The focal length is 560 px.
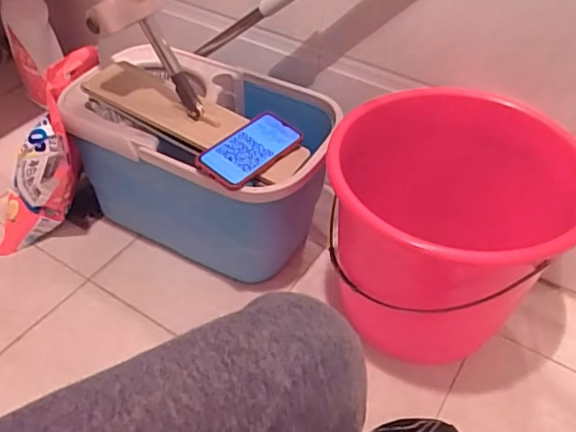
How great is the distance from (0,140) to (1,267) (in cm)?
39.6

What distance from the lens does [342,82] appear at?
1.01 metres

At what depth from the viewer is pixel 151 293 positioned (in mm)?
995

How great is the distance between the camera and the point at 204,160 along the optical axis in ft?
2.61

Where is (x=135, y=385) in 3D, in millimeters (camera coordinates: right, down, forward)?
(-91, 101, 331)

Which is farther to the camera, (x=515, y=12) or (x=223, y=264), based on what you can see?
(x=223, y=264)

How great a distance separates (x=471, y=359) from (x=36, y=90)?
46.43 inches

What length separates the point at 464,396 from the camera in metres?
0.86

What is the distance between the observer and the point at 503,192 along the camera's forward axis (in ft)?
2.90

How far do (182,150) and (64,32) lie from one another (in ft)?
2.24

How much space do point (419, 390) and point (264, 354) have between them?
2.015 feet

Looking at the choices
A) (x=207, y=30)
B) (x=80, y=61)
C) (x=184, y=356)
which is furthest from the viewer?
(x=207, y=30)

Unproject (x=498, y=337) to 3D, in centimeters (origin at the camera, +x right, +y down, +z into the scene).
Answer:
(35.2, 20.4, 93.5)

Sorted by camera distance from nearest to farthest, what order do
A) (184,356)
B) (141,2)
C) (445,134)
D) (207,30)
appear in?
(184,356) → (141,2) → (445,134) → (207,30)

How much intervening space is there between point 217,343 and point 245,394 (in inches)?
1.40

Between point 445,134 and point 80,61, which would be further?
point 80,61

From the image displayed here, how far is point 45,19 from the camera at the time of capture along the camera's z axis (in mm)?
1288

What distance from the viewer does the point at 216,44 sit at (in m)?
1.11

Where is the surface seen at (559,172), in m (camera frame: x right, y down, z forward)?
(0.402, -0.065, 0.830)

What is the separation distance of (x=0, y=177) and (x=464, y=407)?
1.00 metres

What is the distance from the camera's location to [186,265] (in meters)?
1.03

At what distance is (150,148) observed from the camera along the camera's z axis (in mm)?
857
